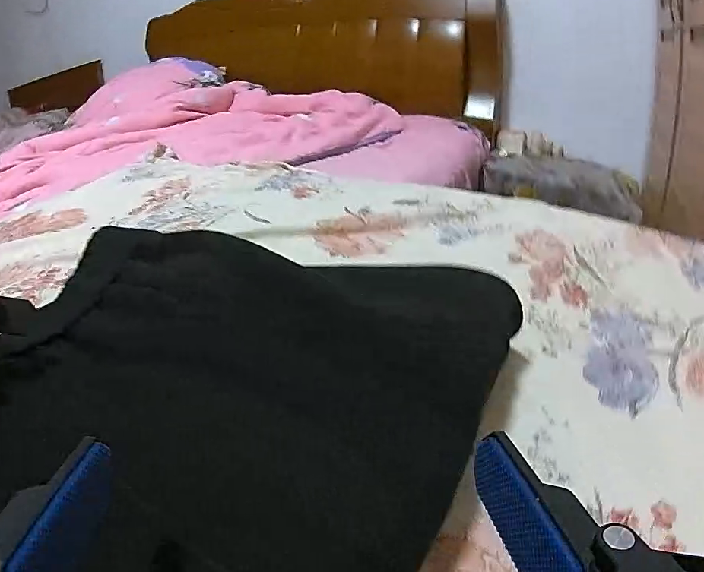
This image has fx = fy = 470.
How far is point 310,90 from me, looking through this camera? -> Maybe 1.79 meters.
Report the depth value at the black pants at pixel 219,419. -> Approximately 0.19 meters.
Along the viewing direction, how far away is point 277,67? -> Around 1.83 meters.
whether point 14,71 is farther from the viewer than point 343,180
True or false? -> True
